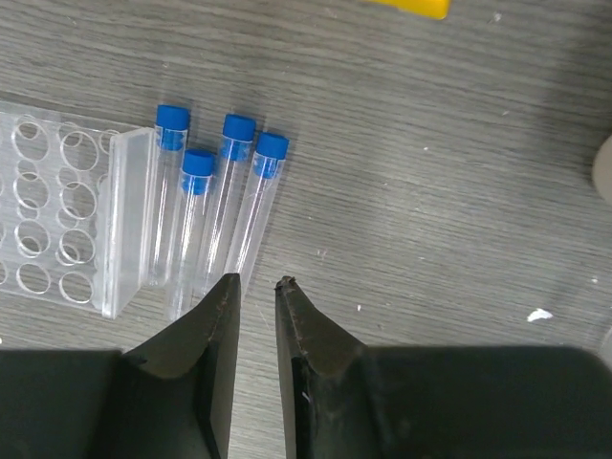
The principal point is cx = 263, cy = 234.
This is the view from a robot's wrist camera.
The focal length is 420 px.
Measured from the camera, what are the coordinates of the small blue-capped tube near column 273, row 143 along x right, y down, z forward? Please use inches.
(0.1, -1.4, 6.5)

